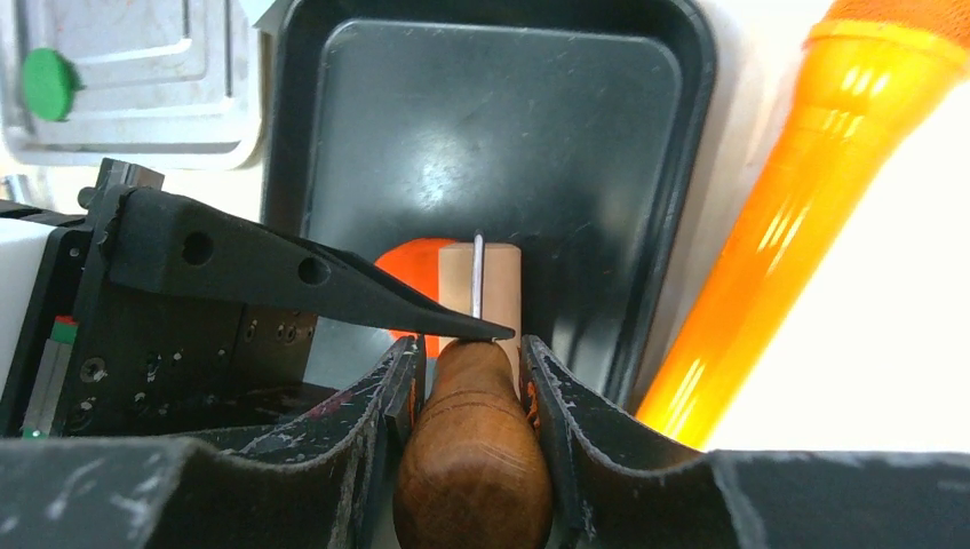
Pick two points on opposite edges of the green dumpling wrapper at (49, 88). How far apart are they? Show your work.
Physical size ≈ 6.1 cm
Endpoints: (49, 48), (49, 120)
Size in pixels = 120 - 48 = 72 px
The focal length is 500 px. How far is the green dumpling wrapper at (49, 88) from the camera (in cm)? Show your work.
Depth = focal length · physical size / size in pixels = 500 · 6.1 / 72 = 42.4 cm
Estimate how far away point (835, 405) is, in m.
0.206
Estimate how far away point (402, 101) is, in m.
0.283
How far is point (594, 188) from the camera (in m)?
0.240
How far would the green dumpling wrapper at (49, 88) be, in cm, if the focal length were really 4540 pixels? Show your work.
Depth = focal length · physical size / size in pixels = 4540 · 6.1 / 72 = 384.6 cm
